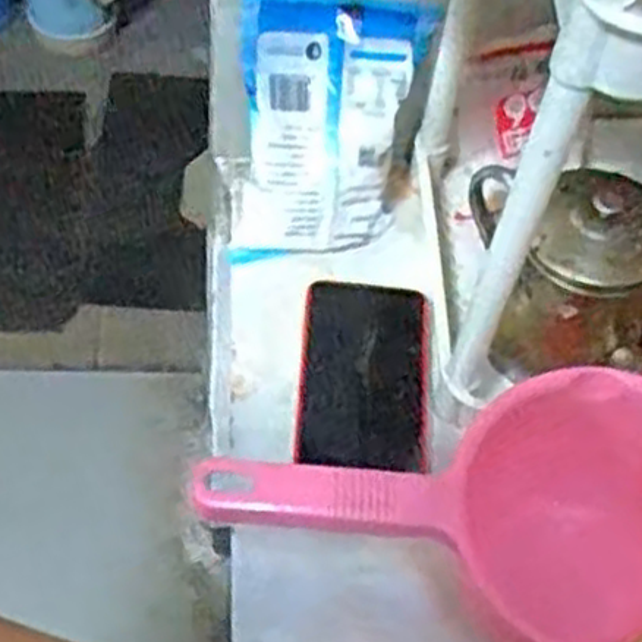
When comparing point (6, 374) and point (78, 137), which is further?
point (78, 137)

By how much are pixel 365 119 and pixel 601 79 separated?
0.868 feet

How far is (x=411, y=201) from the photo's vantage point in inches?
28.20

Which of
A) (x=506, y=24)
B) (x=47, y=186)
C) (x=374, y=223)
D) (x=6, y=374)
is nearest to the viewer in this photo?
(x=506, y=24)

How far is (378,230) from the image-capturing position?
0.699 meters

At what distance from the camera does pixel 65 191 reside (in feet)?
5.927

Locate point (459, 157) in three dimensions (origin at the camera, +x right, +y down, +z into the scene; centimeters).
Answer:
(9.1, -10.7, 70.5)

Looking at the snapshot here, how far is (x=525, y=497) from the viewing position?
1.834ft

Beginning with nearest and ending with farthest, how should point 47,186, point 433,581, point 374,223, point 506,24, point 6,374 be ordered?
point 433,581 < point 506,24 < point 374,223 < point 6,374 < point 47,186

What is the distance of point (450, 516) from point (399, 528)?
0.089 feet

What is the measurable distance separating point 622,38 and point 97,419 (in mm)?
1121

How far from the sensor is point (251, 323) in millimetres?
646

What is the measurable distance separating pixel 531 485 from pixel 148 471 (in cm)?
88.7

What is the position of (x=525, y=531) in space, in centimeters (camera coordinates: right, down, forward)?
(11.0, 11.3, 56.0)

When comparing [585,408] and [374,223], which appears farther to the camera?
[374,223]

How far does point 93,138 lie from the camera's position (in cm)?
183.4

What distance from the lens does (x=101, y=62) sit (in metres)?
1.970

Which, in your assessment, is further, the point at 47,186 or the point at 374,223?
the point at 47,186

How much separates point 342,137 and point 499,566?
27.4cm

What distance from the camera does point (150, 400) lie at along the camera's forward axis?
4.654 feet

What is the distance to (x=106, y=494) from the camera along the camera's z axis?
136.4 cm

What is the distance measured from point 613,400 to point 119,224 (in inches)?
54.43

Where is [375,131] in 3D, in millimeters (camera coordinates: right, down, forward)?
(33, -116, 656)
